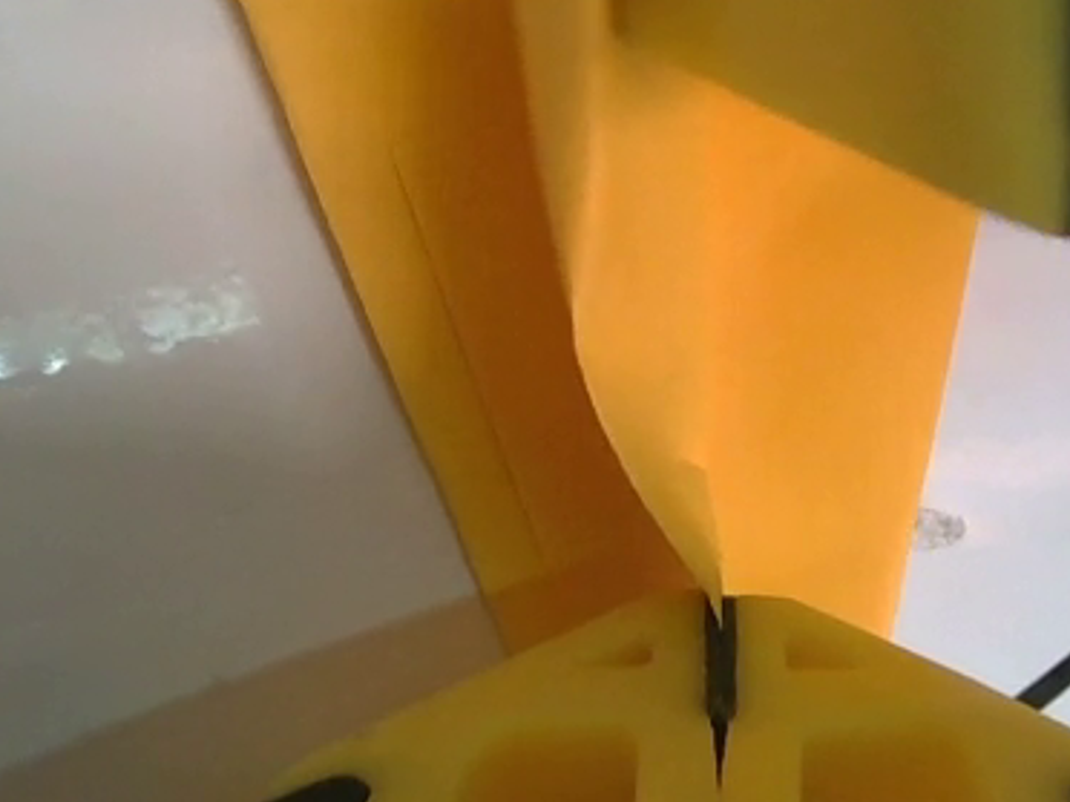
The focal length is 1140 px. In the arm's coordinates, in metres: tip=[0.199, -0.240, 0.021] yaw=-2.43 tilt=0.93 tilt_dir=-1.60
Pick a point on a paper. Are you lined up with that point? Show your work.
Paper: pixel (740, 265)
Where the gripper would land if lowered vertically: (617, 631)
Error right in the picture ≈ 0.012 m
Error up in the picture ≈ 0.035 m
Picture right, in the arm's axes = (cos(yaw), sin(yaw)) = (cos(-2.43), sin(-2.43)) = (-0.757, -0.653)
Picture up, in the arm's axes = (-sin(yaw), cos(yaw)) = (0.653, -0.757)
Move = error right × picture right + error up × picture up = 0.012 × (-0.757, -0.653) + 0.035 × (0.653, -0.757) = (0.014, -0.034) m
Goal = tip + move = (0.199, -0.240) + (0.014, -0.034) = (0.213, -0.274) m
Length of the move = √(0.014² + (-0.034)²) = 0.037 m
Lined up (within 0.02 m)? 0.037 ≥ 0.02, so no
